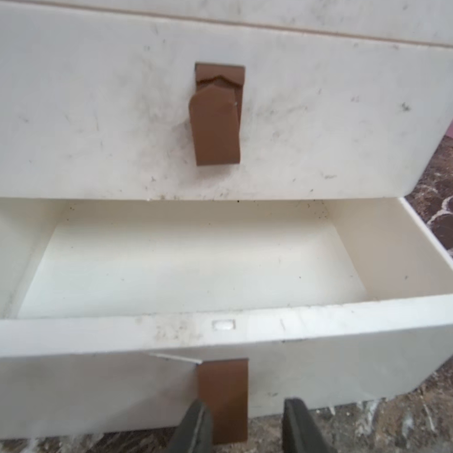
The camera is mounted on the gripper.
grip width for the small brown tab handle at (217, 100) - 0.02 m
